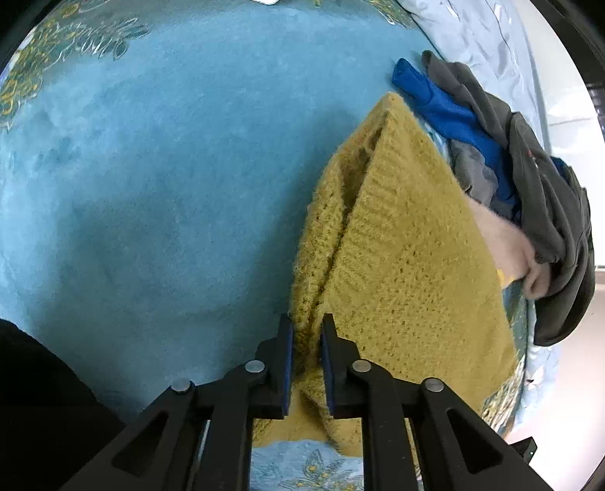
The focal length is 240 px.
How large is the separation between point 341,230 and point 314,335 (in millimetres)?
50

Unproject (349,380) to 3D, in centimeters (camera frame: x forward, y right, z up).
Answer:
(6.7, 1.5, -4.3)

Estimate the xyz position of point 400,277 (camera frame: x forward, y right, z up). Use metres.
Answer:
(0.126, 0.055, -0.018)

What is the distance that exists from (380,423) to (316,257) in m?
0.07

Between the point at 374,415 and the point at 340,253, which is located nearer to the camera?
the point at 374,415

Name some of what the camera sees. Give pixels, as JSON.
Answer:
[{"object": "sweater", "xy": [401, 241]}]

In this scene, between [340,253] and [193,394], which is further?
[340,253]

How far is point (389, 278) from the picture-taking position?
0.12m

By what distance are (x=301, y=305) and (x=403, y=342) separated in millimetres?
72

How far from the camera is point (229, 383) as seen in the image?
0.06 m

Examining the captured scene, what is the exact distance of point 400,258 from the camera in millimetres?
125

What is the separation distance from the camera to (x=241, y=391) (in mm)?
56

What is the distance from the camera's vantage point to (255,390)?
62mm

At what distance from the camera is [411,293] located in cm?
12.8

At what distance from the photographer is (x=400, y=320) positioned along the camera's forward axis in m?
0.13

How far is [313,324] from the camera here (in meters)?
0.10

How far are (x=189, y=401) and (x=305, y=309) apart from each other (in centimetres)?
6.5
